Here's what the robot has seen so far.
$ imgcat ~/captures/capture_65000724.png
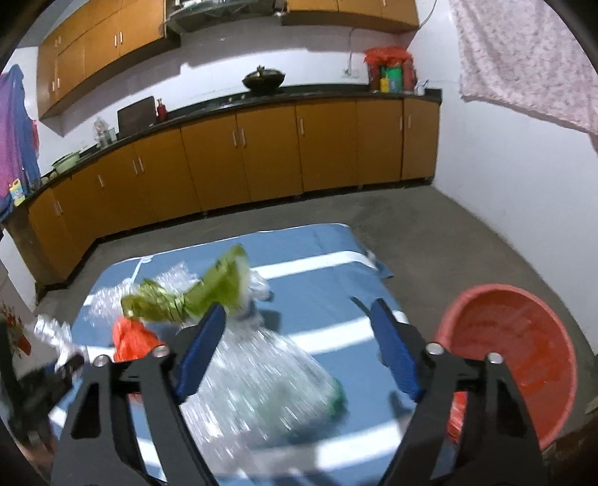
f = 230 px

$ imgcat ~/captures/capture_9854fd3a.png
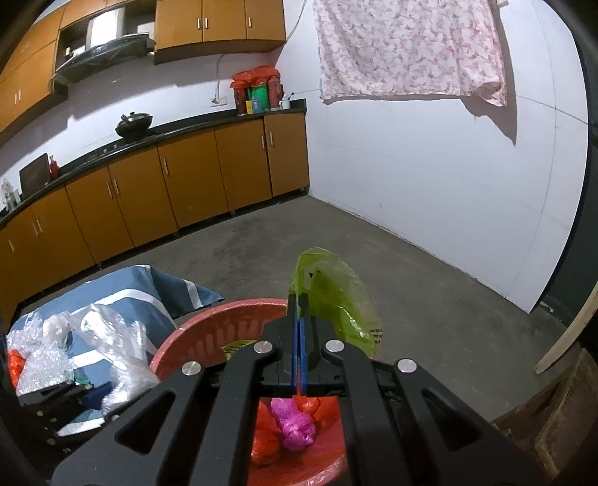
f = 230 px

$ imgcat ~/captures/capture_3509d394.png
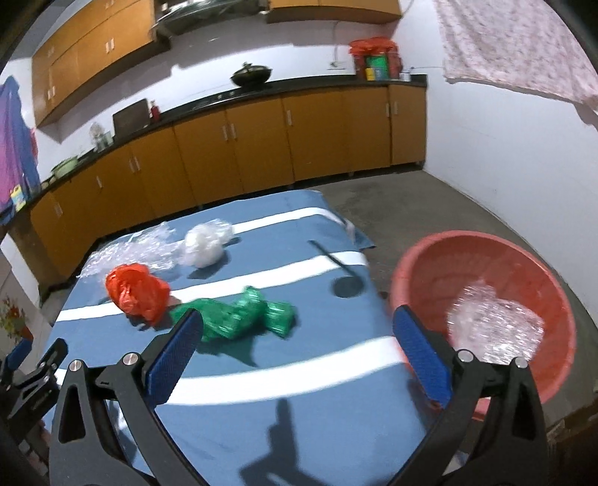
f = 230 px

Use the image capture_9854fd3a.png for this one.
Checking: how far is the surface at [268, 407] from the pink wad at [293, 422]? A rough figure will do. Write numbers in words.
Fifty-five millimetres
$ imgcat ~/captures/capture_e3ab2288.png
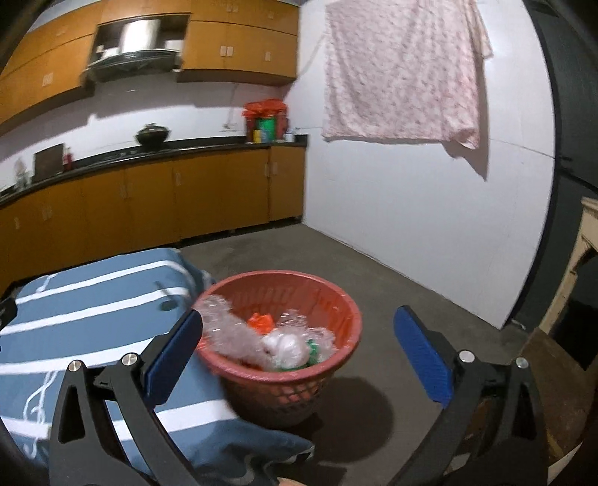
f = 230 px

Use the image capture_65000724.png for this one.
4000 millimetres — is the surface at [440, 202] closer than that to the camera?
Yep
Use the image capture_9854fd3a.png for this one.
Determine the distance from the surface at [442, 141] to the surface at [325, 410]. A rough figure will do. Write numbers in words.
One thousand one hundred fifty-seven millimetres
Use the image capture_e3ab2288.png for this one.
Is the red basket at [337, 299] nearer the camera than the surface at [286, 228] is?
Yep
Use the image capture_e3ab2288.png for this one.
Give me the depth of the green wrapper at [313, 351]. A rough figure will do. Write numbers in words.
Three hundred seventy-six millimetres
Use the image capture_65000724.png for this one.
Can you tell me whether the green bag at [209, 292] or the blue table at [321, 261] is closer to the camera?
The green bag
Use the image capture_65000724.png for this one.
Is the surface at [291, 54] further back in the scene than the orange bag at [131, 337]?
Yep
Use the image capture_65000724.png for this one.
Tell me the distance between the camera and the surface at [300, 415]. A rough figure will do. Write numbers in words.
One hundred twenty-three millimetres
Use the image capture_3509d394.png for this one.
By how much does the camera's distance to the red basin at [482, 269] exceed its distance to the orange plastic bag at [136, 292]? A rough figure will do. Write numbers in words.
Seventy-nine millimetres
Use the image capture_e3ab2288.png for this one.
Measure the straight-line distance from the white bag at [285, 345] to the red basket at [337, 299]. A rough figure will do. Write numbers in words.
One hundred thirty-two millimetres
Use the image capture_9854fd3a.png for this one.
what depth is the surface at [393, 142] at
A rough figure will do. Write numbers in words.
One thousand one hundred thirty millimetres
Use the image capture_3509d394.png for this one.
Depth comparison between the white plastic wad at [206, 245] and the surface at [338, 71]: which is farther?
The surface at [338, 71]
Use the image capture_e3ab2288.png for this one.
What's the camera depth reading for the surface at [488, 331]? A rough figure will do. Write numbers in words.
Eight hundred fifty millimetres
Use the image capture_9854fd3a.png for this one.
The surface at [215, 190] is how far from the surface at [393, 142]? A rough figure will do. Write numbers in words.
One thousand two hundred thirty-nine millimetres
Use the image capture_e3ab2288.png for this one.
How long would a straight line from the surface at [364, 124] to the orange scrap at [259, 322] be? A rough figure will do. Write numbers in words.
One thousand four hundred forty millimetres
